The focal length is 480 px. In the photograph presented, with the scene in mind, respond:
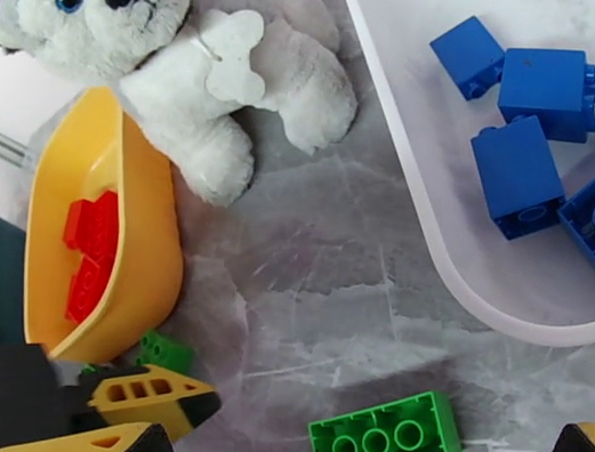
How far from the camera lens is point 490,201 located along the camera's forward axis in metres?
0.181

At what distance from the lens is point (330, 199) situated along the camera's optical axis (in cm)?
27.4

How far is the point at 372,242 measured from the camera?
24.7cm

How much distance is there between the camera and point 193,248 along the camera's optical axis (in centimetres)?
33.5

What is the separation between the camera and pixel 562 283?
0.590 feet

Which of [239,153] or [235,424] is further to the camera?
[239,153]

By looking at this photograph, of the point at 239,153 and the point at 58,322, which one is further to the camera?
the point at 58,322

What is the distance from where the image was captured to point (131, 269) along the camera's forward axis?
0.281 meters

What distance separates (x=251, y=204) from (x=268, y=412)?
0.131 meters

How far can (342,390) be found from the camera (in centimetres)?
23.1

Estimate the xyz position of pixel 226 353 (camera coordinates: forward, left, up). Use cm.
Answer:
(28.5, 4.4, -7.7)

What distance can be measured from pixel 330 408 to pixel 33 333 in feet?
0.845

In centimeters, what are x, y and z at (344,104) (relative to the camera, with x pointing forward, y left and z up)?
(26.7, -2.6, 6.9)

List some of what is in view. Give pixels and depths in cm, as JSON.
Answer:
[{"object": "white tub", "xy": [409, 153], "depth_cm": 17.2}, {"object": "yellow tub", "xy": [146, 244], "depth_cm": 29.7}]

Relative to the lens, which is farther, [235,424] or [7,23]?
[235,424]

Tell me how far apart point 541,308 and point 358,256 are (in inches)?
3.98

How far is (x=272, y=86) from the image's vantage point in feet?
0.826

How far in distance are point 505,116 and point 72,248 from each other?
376 mm
